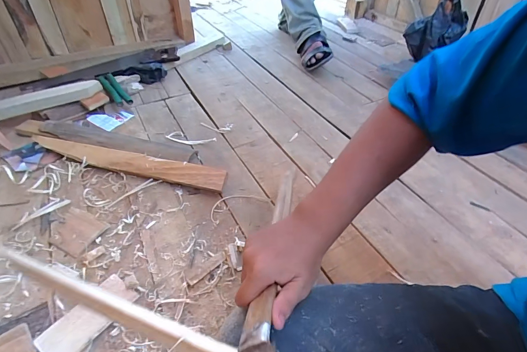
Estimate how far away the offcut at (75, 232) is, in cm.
62.5
